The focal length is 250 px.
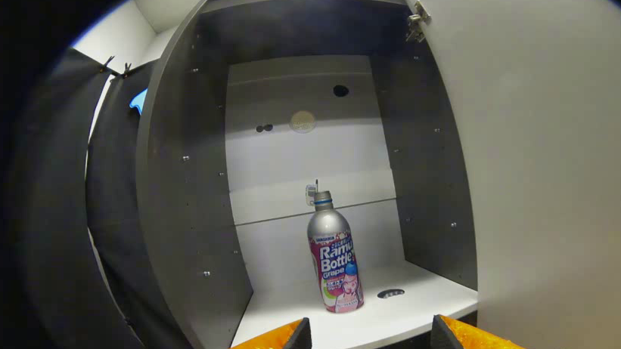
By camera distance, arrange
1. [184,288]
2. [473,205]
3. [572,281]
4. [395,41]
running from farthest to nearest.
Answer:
[395,41], [473,205], [184,288], [572,281]

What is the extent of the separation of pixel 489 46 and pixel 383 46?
32.8cm

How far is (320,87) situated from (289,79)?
0.258 ft

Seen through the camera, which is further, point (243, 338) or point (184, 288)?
point (243, 338)

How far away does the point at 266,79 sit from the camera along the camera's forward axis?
1.778ft

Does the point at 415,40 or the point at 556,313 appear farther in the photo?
the point at 415,40

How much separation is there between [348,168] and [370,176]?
0.051 meters

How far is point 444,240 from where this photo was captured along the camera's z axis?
0.307 m

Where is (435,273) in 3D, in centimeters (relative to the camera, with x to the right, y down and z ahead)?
(20.2, 18.5, 32.8)

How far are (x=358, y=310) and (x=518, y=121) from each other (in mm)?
324

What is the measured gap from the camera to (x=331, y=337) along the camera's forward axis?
213mm

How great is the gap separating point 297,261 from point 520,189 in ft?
1.342

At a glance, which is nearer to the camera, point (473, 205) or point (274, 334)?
point (274, 334)

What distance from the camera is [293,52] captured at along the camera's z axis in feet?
1.781

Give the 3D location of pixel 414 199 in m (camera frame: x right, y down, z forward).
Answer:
(0.183, 0.048, 0.398)

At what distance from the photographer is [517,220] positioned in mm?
170

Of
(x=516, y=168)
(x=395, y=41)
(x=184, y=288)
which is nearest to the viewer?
(x=516, y=168)

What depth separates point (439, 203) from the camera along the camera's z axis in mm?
318

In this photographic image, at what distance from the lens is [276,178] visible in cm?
48.7

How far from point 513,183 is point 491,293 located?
161 mm

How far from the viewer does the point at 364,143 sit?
1.700ft

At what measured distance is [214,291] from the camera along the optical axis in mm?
267

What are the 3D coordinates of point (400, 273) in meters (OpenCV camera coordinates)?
(0.156, 0.202, 0.376)
